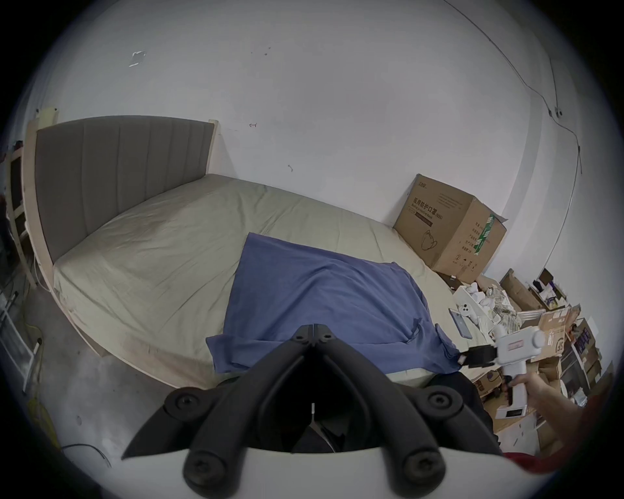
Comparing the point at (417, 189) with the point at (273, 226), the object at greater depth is the point at (417, 189).
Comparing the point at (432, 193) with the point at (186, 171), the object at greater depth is the point at (432, 193).
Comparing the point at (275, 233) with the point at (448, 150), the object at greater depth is the point at (448, 150).
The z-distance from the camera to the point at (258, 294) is 0.39 m.
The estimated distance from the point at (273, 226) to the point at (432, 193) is 1.07 m.
